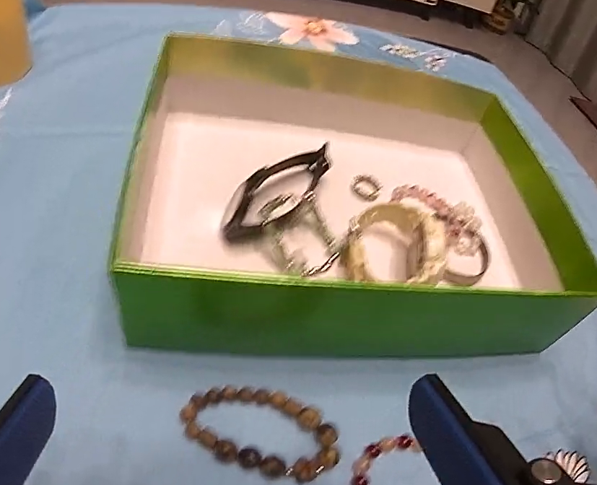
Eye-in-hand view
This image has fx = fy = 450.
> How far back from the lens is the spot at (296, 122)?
35.1 cm
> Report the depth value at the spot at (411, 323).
20.9 cm
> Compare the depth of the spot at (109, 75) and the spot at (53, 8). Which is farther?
the spot at (53, 8)
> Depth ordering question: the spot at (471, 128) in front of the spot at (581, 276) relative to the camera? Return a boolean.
false
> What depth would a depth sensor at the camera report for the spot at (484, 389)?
24.7 cm
